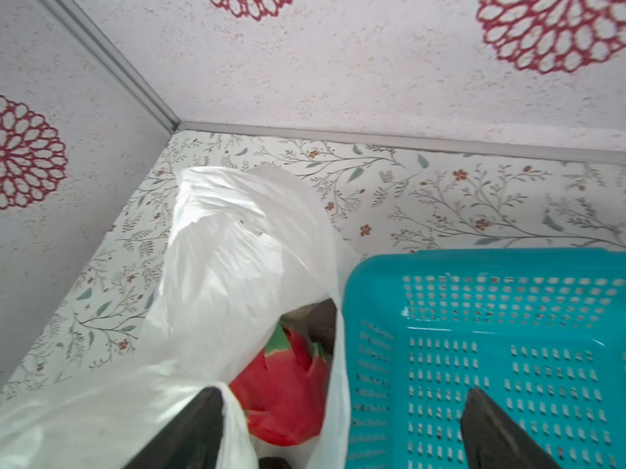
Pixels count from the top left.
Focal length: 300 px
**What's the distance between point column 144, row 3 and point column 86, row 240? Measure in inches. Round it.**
17in

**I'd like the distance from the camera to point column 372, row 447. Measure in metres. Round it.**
0.26m

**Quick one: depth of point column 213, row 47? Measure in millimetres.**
508mm

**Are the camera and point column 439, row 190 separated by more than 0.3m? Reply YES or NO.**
YES

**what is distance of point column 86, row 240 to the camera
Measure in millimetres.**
670mm

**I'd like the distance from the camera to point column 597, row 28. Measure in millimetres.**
271mm

